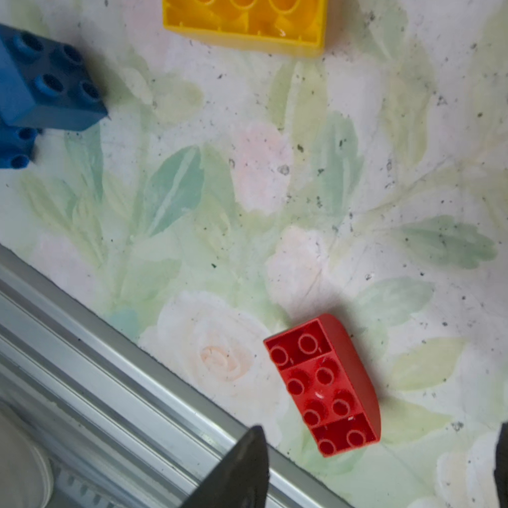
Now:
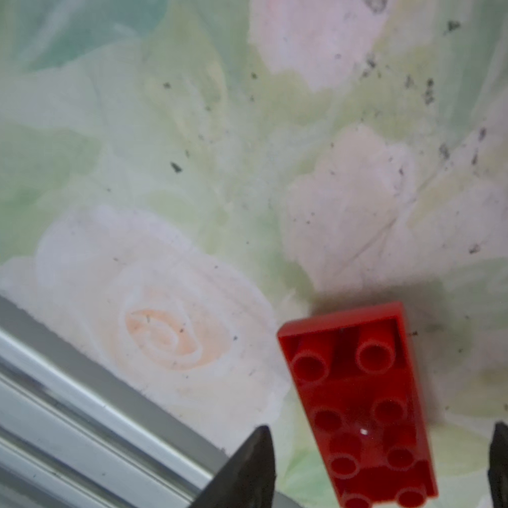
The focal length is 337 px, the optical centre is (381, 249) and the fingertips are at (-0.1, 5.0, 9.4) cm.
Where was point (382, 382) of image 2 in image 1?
[317, 360]
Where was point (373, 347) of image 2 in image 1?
[305, 337]
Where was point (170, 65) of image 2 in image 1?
[205, 219]
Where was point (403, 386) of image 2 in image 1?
[330, 361]
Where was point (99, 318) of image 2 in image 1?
[187, 355]
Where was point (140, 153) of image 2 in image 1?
[197, 262]
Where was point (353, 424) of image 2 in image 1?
[310, 387]
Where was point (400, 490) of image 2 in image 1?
[348, 433]
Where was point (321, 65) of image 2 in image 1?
[268, 203]
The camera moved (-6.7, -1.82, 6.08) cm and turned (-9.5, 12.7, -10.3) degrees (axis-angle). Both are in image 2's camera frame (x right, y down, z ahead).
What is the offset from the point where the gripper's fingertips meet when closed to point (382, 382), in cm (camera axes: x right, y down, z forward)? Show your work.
Same point in image 1: (317, 360)
Lens distortion: small
With the camera's turn undone = (317, 360) rotated by (9.5, -12.7, 10.3) degrees = (224, 286)
Shift in x = 224 - 382 = -158 px
Pixels from centre = 224 - 381 = -157 px
Depth = (focal length * move right - pixels from centre * move ahead) / shift = (337 * (-6.7) - (-157) * 6.08) / (-158) = (-2257.9 - (-954.56)) / (-158) = -1303.34 / (-158) = 8.2 cm
Right of the camera: about 0.0 cm
Down from the camera: about 3.0 cm
Offset = (right, down, depth) - fingertips = (0.0, 3.0, 8.2) - (-0.1, 5.0, 9.4) = (0.1, -2.0, -1.2) cm
Between the fingers? no
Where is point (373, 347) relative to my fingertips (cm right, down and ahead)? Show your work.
Same point in image 1: (305, 337)
Lens distortion: small
With the camera's turn undone = (305, 337) rotated by (9.5, -12.7, 10.3) degrees = (214, 262)
Shift in x = 214 - 373 = -159 px
Pixels from centre = 214 - 381 = -167 px
Depth = (focal length * move right - pixels from centre * move ahead) / shift = (337 * (-6.7) - (-167) * 6.08) / (-159) = (-2257.9 - (-1015.36)) / (-159) = -1242.54 / (-159) = 7.8 cm
Right of the camera: about -0.2 cm
Down from the camera: about 2.1 cm
Offset = (right, down, depth) - fingertips = (-0.2, 2.1, 7.8) - (-0.1, 5.0, 9.4) = (-0.1, -2.9, -1.6) cm
Between the fingers? no
